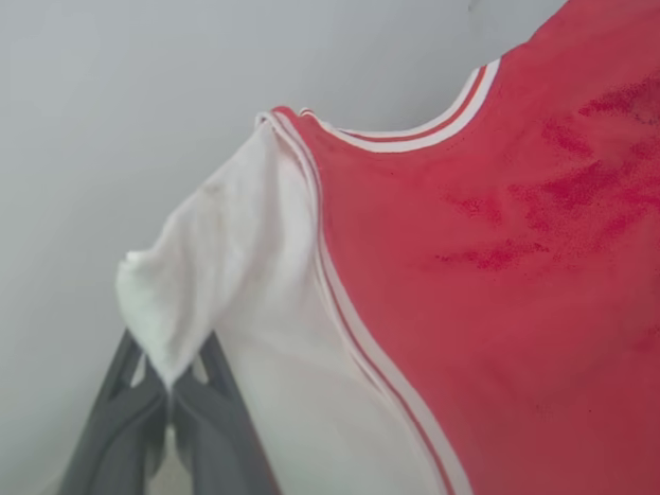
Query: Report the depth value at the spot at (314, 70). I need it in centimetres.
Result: 59.8 cm
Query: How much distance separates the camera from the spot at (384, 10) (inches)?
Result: 25.0 in
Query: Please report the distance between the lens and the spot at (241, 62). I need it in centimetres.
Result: 52.6 cm
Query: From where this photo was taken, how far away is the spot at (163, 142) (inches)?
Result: 19.6 in
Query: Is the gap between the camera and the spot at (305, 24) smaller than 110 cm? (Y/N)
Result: Y
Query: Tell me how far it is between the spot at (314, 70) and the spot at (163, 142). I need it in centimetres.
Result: 19.6 cm
